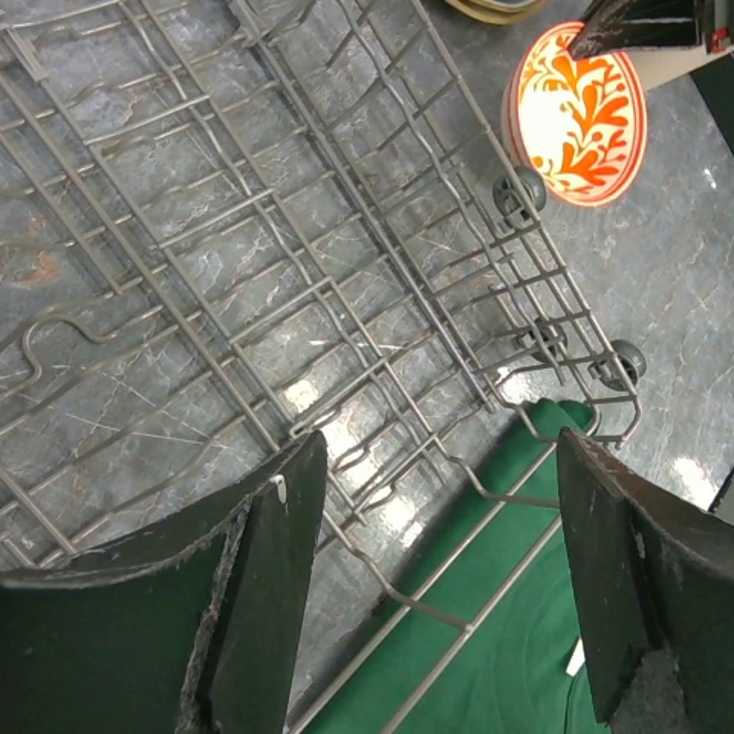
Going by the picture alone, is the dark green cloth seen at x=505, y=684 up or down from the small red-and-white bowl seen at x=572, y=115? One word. down
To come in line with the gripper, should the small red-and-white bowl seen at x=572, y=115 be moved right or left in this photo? left
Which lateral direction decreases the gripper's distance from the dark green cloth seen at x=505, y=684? right
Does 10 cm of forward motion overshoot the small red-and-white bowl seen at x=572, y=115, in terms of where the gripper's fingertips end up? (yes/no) no
